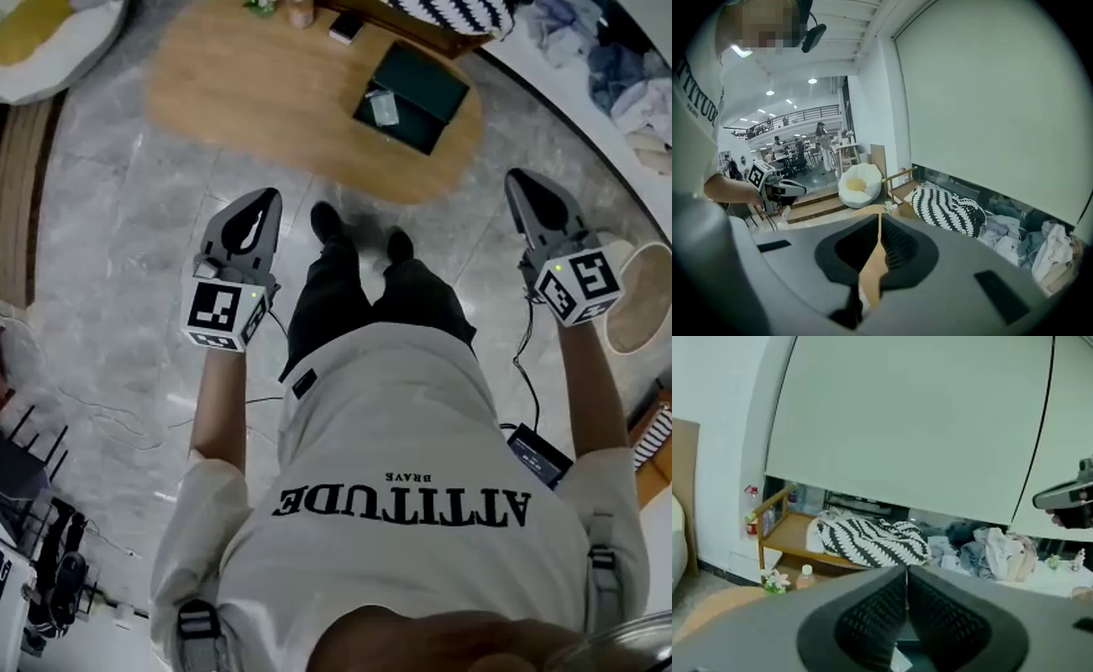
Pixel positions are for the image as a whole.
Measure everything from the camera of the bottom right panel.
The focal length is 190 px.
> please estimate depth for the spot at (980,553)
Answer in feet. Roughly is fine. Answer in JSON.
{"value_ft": 4}
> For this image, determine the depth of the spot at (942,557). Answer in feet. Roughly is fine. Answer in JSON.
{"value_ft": 4}
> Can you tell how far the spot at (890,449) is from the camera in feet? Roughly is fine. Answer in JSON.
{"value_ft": 4}
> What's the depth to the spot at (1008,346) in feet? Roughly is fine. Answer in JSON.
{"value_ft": 3}
